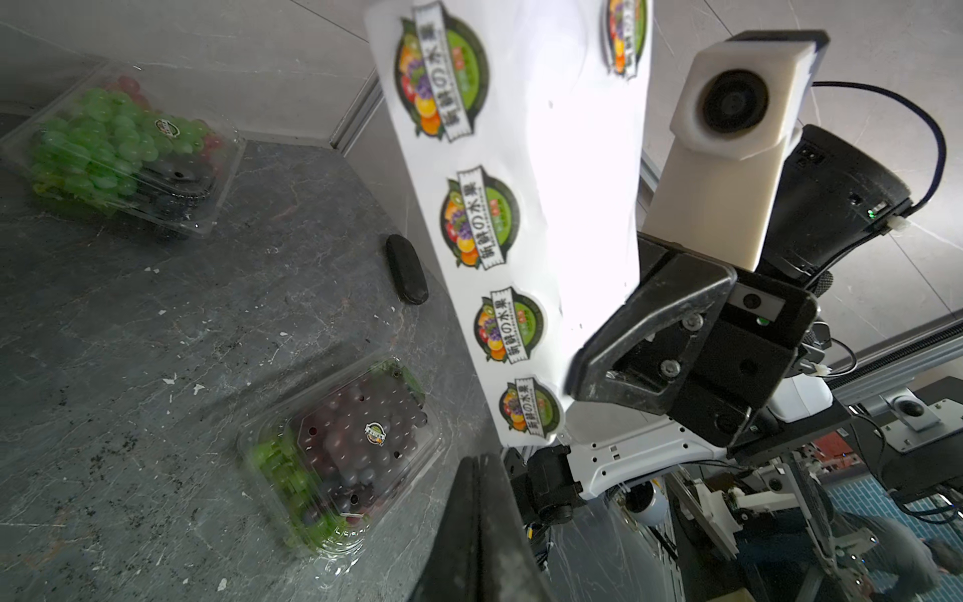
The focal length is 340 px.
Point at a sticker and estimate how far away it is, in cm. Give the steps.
Pixel: (439, 59)
Opposite edges: (395, 63), (488, 79)
Size in pixels = √((488 − 395)² + (79 − 63)²) = 94 px
Real size ≈ 1.8 cm
Distance = focal length × real size / size in pixels = 340 × 1.8 / 94 = 6.5 cm
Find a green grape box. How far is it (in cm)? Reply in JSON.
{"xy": [128, 147], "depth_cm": 34.8}
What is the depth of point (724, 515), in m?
1.115
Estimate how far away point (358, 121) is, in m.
0.806
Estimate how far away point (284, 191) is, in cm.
59.4
